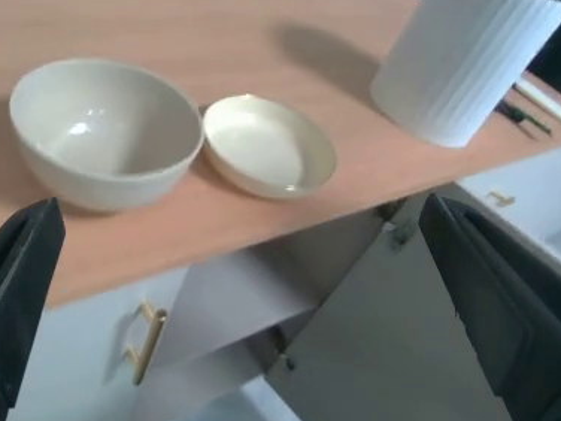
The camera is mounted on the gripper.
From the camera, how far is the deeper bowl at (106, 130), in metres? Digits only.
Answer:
0.429
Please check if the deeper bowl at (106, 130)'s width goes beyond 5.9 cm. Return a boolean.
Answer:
True
